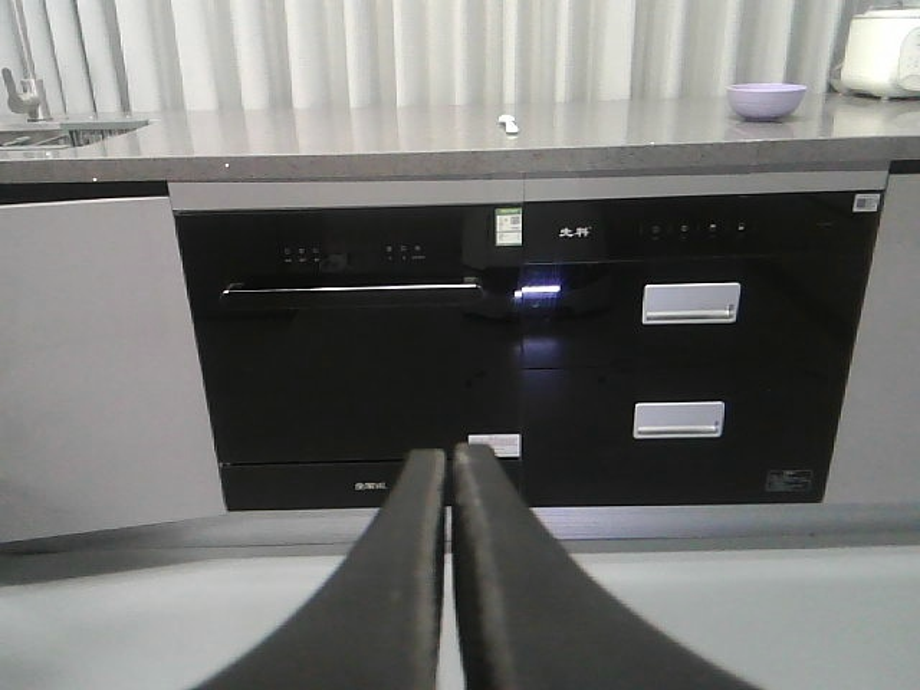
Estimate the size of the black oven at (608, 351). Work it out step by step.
Physical span ~ 115.4 cm
Endpoints: (202, 362), (852, 345)
Apparent span = sqrt((852 - 202)**2 + (362 - 345)**2) = 650 px
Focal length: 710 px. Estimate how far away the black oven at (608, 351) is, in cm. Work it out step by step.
Distance from the camera = focal length * physical span / apparent span = 710 * 115.4 / 650 = 126.1 cm
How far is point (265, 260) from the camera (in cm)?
121.6
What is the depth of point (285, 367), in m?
1.29
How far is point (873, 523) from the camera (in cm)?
143.3
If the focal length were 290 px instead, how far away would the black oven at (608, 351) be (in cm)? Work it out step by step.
Distance from the camera = focal length * physical span / apparent span = 290 * 115.4 / 650 = 51.5 cm
